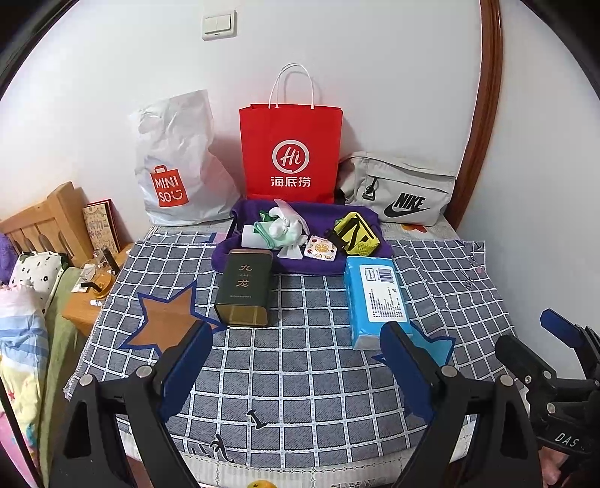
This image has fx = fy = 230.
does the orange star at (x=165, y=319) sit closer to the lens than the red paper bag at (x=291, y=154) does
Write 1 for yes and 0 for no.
1
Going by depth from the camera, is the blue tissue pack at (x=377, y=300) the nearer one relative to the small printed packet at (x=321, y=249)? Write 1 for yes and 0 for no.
1
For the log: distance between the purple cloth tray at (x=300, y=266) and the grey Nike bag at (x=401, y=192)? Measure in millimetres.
343 mm
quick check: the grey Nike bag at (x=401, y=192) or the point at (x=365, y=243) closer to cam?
the point at (x=365, y=243)
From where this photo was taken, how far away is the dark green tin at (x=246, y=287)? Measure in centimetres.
33.9 cm
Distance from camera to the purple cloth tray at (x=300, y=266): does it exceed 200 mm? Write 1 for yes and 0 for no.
1
